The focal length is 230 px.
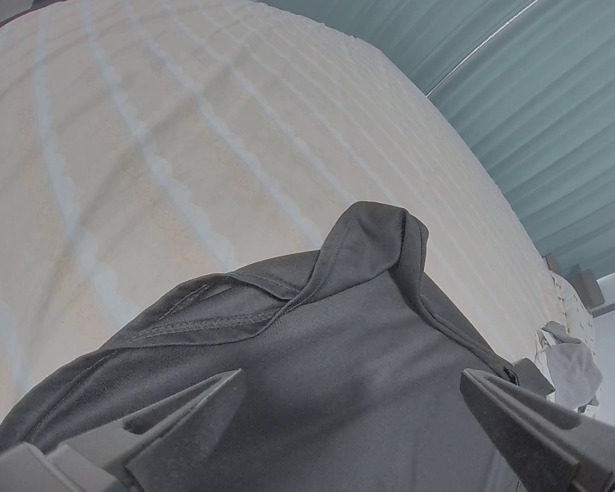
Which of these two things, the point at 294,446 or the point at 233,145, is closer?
the point at 294,446

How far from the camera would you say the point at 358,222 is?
0.239 metres

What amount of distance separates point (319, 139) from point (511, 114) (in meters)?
1.395

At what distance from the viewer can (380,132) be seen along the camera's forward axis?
0.394m

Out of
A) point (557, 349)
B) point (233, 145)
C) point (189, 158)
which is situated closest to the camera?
point (189, 158)

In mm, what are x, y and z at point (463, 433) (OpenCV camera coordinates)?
(164, 210, 174)

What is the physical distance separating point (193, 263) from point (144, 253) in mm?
34

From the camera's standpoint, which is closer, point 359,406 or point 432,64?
point 359,406

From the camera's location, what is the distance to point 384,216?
0.221 meters

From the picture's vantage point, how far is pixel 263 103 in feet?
0.883

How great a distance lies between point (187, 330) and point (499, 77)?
1.630m

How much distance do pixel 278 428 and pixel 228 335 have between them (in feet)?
0.220

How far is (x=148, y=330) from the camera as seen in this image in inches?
4.79

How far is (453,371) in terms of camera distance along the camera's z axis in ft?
0.690

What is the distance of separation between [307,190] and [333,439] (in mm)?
216

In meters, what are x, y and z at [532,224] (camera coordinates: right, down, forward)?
(1.421, -0.168, 1.074)

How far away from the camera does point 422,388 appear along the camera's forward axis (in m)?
0.183

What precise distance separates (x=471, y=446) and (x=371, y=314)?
212 millimetres

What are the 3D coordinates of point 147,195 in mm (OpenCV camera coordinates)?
(-120, -38, 160)

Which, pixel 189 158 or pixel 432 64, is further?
pixel 432 64

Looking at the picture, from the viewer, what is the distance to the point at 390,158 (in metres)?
0.364

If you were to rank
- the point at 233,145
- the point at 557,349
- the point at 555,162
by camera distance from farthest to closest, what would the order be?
the point at 555,162
the point at 557,349
the point at 233,145

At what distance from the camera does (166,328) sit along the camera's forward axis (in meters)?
0.127
